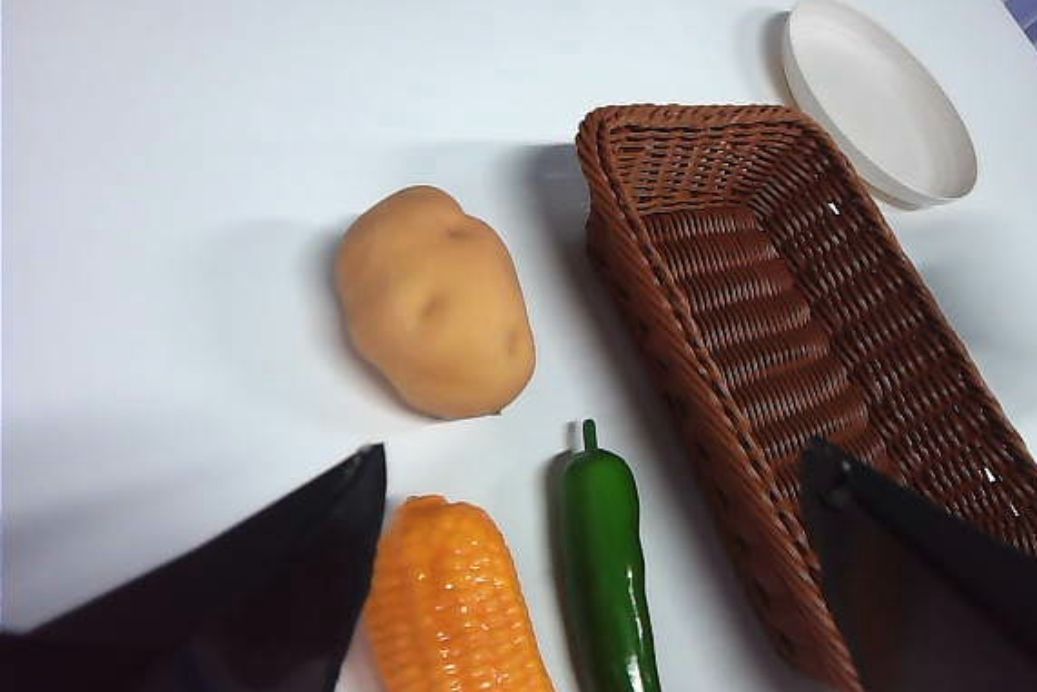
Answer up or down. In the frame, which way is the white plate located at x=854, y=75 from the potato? Up
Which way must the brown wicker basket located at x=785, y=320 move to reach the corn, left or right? Left
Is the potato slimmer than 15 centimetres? Yes
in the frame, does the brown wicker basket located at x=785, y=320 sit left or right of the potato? Right
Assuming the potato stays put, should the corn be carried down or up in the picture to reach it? Up
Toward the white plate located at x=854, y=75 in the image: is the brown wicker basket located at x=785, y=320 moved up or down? Up
